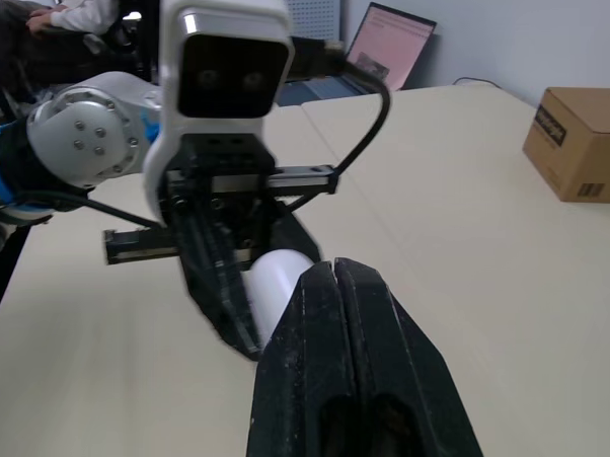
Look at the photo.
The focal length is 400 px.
point (124, 414) or point (192, 260) farther away: point (124, 414)
point (233, 166) or point (134, 453) farther away: point (134, 453)
point (422, 22) or point (0, 248) farther away: point (422, 22)
point (151, 238) depth (from camera): 0.17 m
spatial distance point (134, 453) to point (151, 238): 0.18 m
